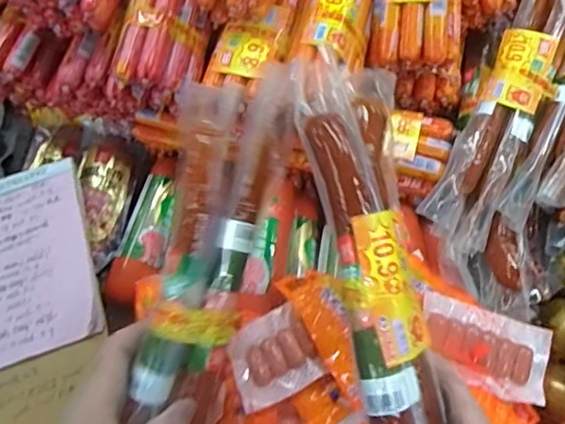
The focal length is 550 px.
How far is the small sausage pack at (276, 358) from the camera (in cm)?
45.5
